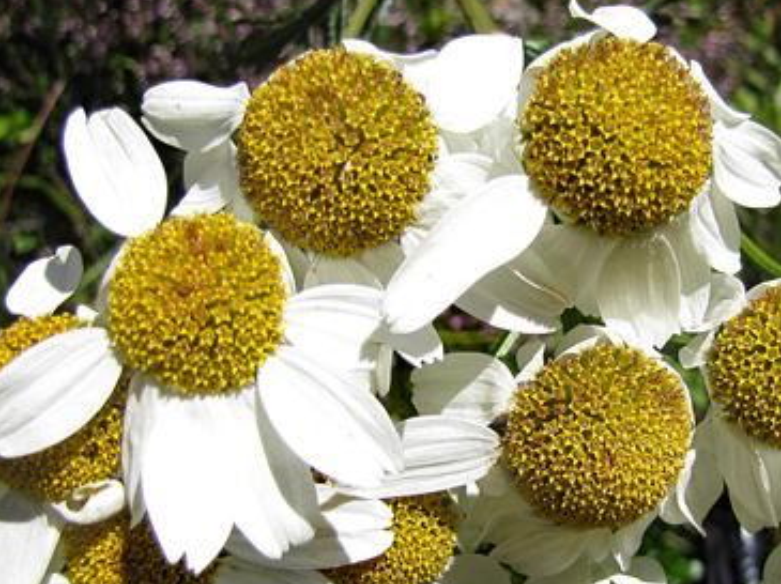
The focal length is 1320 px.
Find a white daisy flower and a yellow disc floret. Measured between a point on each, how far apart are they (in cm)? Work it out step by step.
White daisy flower: pixel (200, 366), depth ≈ 7.2 cm
Yellow disc floret: pixel (337, 152), depth ≈ 7.3 cm
Offset across the image ≈ 1.4 cm
Depth offset = 7.3 - 7.2 = 0.1 cm
Total distance = √(offset across the image² + depth offset²) = √(1.4² + 0.1²) = 1.4 cm
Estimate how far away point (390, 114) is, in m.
0.07
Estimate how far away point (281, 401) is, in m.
0.07
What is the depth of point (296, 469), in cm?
7.2
